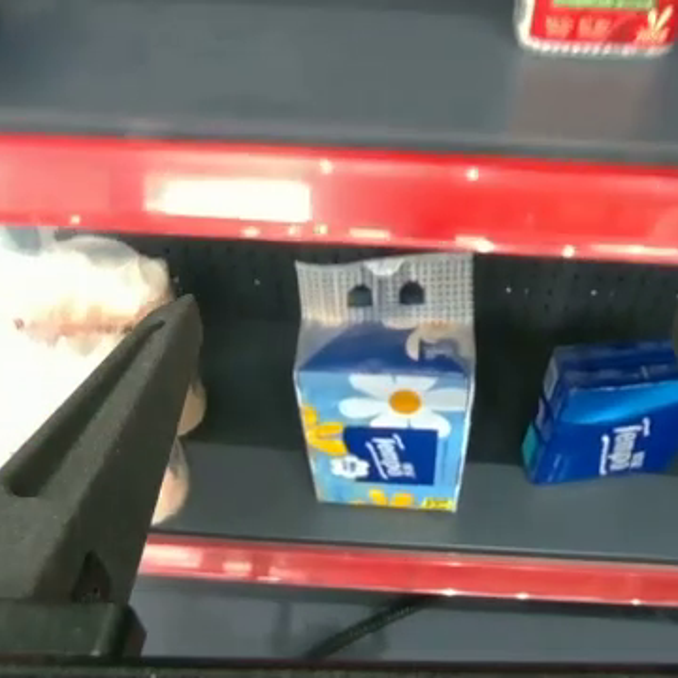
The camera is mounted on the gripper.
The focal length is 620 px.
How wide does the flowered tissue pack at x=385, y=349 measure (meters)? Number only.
0.130

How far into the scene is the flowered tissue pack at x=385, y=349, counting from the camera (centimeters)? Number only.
46.3

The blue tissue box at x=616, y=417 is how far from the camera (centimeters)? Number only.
53.8

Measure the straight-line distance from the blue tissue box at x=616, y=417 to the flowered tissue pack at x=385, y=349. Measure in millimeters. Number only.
221

